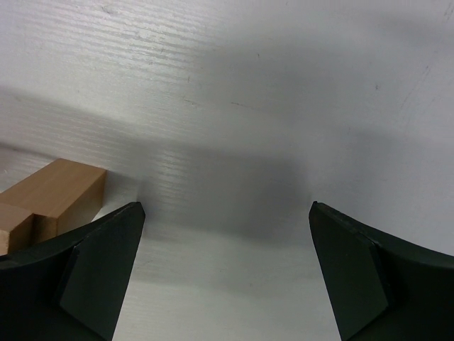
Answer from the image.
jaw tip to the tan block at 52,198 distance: 7.9 centimeters.
